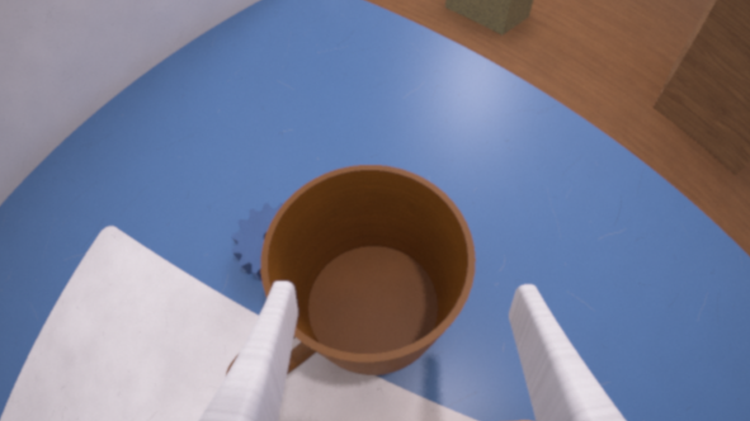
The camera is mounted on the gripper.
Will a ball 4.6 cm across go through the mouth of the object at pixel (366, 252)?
yes
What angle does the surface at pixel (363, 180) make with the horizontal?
around 87°
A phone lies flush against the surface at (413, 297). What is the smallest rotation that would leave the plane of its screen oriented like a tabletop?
around 0°
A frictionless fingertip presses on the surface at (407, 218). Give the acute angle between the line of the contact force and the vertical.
around 87°
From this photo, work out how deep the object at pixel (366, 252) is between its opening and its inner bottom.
around 7.6 cm
